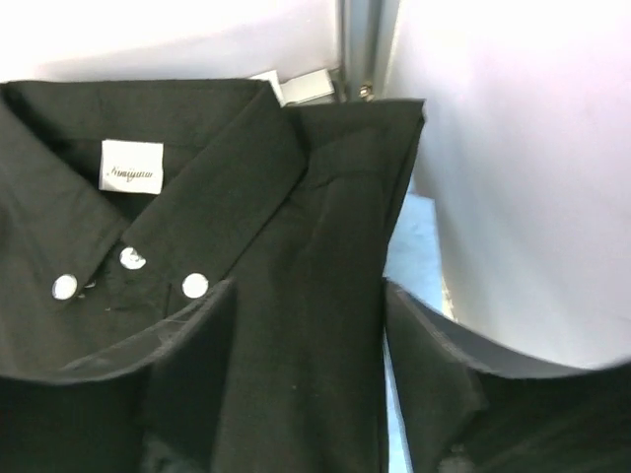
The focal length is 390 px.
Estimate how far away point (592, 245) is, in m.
0.130
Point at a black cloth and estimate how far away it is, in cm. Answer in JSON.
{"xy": [279, 199], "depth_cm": 18.6}
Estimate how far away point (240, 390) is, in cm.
15.7
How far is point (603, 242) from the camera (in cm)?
12.4
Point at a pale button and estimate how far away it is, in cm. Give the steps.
Location: (195, 283)
Endpoints: (185, 295), (203, 277)
Size in the image = √((203 - 185)² + (295 - 277)²) = 25 px
Actual size ≈ 1.2 cm
Depth = focal length · actual size / size in the image = 390 · 1.2 / 25 = 18.7 cm
